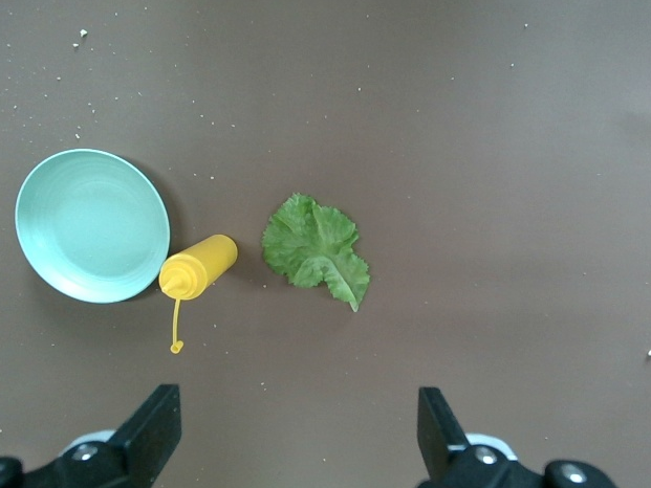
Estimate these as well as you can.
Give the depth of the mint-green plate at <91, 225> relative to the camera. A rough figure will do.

About 537 millimetres.

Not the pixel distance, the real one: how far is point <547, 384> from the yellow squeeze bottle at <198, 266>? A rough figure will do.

I'd say 502 millimetres.

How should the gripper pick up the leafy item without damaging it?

Close the fingers slowly and use a light grip so the leaf doesn't tear or get crushed.

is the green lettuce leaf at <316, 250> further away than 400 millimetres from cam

Yep.

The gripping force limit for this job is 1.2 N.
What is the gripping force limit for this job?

The gripping force limit is 1.2 N.

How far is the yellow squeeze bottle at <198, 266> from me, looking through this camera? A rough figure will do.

It's 405 millimetres away.

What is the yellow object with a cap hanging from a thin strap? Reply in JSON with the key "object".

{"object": "squeeze bottle"}

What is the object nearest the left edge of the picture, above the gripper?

It is a round plate.

